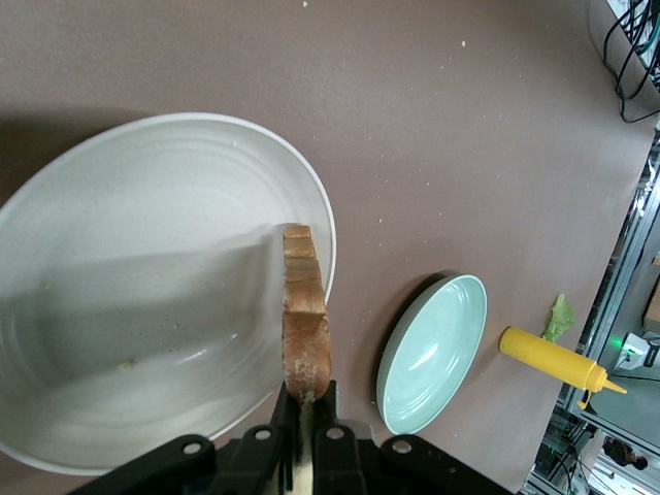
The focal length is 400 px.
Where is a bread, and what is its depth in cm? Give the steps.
Pixel: (305, 334)
Opposite edges: (284, 315), (326, 315)
Size in pixels = 326 − 284 = 42 px
Physical size ≈ 1.6 cm
Depth = focal length × physical size / size in pixels = 400 × 1.6 / 42 = 15.2 cm
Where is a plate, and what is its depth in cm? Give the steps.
Pixel: (431, 345)
Opposite edges: (390, 430), (468, 276)
Size in pixels = √((468 − 390)² + (430 − 276)²) = 173 px
Physical size ≈ 19.6 cm
Depth = focal length × physical size / size in pixels = 400 × 19.6 / 173 = 45.3 cm
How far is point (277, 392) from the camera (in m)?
0.320
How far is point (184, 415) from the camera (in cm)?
25.1
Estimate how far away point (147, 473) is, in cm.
9.8
